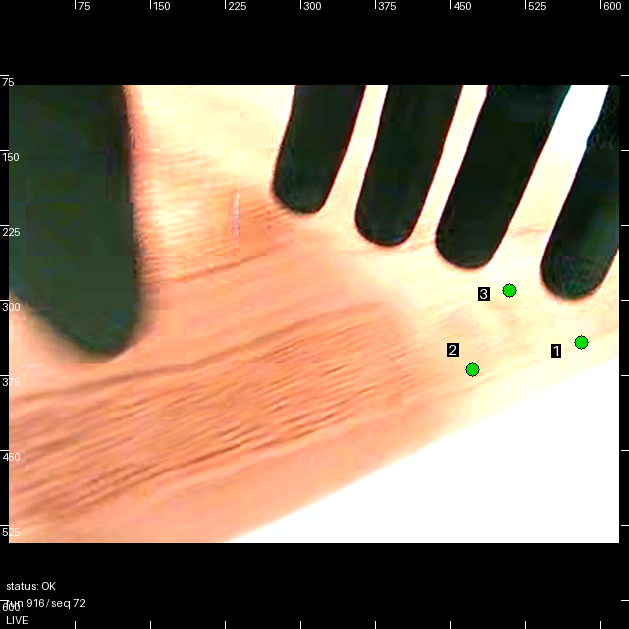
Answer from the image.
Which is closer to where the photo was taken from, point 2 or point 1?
point 2
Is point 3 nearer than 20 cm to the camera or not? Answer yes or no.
no
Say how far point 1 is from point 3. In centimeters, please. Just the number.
4
